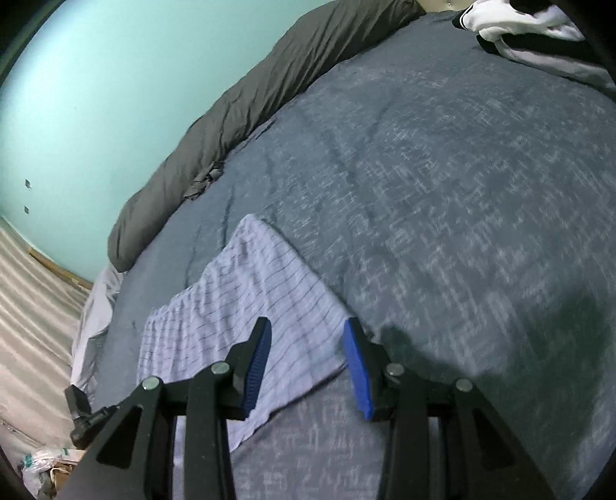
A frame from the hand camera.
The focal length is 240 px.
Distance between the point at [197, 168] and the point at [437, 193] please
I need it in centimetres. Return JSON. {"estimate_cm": 79.1}
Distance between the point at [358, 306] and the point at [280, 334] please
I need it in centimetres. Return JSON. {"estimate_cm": 6.9}
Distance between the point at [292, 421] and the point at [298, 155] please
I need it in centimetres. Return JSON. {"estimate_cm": 34.9}
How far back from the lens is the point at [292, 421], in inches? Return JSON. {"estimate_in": 5.6}
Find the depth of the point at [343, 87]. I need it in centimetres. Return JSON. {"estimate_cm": 41.4}
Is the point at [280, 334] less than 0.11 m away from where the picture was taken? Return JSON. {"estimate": false}
